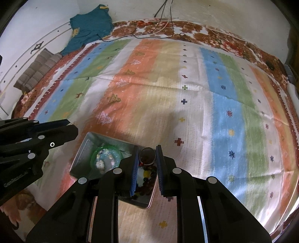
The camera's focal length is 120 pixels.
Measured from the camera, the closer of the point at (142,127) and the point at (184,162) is the point at (184,162).
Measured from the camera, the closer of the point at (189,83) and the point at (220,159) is the point at (220,159).
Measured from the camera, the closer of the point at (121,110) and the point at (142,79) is the point at (121,110).
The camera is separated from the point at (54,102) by 32.1 cm.
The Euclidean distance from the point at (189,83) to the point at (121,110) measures 21.5 cm.
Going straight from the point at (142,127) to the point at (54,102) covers 35.2 cm.
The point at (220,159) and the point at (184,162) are 8.7 cm apart.
